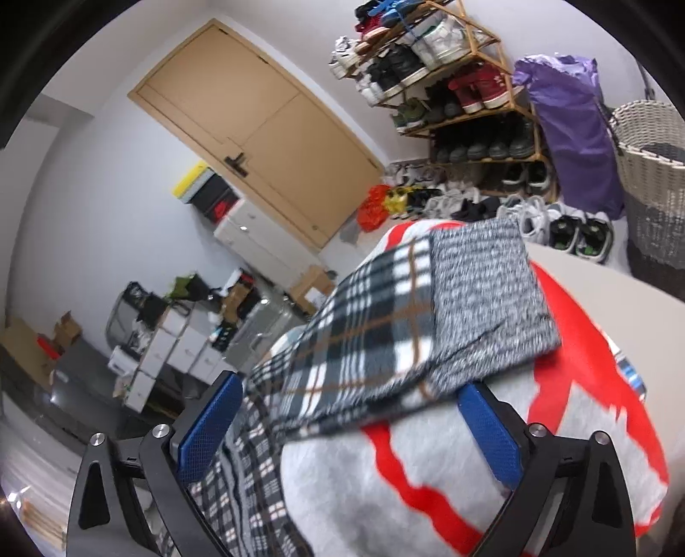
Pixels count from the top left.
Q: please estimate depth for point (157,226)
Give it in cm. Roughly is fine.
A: 139 centimeters
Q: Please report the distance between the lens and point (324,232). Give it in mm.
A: 1893 millimeters
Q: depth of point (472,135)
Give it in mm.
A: 826 millimeters
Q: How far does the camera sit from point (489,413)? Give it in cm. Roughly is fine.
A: 8 centimeters
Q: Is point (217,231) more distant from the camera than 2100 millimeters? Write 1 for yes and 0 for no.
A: 0
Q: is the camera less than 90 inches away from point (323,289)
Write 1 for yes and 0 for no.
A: 1
